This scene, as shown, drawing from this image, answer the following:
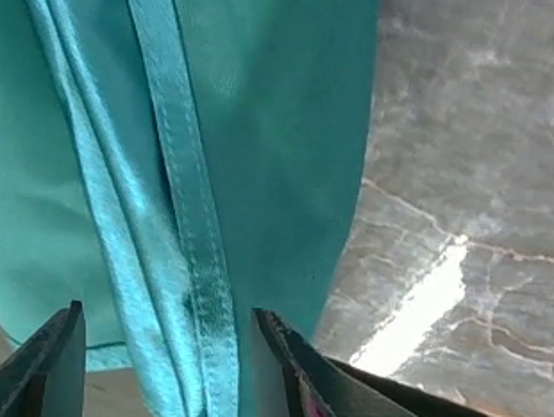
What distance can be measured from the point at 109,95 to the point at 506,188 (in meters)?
0.102

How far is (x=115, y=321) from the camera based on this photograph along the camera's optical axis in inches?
8.02

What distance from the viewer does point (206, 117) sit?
0.144 m

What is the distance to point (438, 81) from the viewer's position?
165mm

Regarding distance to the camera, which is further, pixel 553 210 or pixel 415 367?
pixel 415 367

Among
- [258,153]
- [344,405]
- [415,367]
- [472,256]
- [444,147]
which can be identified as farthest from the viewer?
[415,367]

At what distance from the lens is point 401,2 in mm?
154

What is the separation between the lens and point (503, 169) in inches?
7.07

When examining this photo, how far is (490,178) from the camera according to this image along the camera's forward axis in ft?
0.597

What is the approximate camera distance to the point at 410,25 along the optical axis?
157 mm

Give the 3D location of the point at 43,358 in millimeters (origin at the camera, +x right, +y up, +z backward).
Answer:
(-37, -24, -106)

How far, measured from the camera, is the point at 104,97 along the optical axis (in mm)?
143

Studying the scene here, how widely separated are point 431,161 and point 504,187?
2.0 centimetres

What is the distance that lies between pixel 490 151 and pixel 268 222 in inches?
2.30

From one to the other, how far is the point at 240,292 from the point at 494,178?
7.0cm

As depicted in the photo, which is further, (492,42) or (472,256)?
(472,256)

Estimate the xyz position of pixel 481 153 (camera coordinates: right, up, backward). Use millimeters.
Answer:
(49, 13, -177)

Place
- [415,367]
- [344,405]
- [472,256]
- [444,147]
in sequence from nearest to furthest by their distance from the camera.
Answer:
1. [344,405]
2. [444,147]
3. [472,256]
4. [415,367]

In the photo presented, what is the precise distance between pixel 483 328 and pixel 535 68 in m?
0.087

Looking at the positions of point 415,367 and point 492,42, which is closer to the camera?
point 492,42

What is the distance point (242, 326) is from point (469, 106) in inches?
2.88

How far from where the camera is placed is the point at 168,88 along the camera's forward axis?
142 mm

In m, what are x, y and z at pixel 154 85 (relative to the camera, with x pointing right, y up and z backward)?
(-0.025, 0.025, -0.142)
